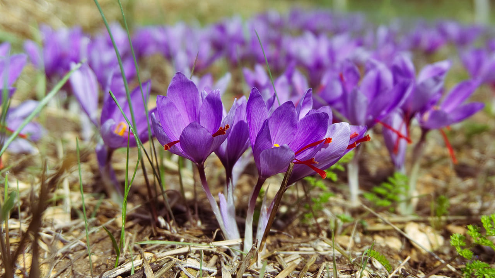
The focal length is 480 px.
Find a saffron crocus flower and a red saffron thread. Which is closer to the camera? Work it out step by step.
Saffron crocus flower: pixel (194, 133), depth ≈ 22.2 cm
Red saffron thread: pixel (449, 146), depth ≈ 31.7 cm
Depths: 22.2 < 31.7
Closer: saffron crocus flower
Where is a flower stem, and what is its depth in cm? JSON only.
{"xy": [413, 177], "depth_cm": 34.1}
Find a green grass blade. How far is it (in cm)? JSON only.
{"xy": [83, 206], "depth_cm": 24.2}
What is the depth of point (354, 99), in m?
0.288
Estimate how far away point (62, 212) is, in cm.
30.6
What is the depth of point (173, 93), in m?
0.230
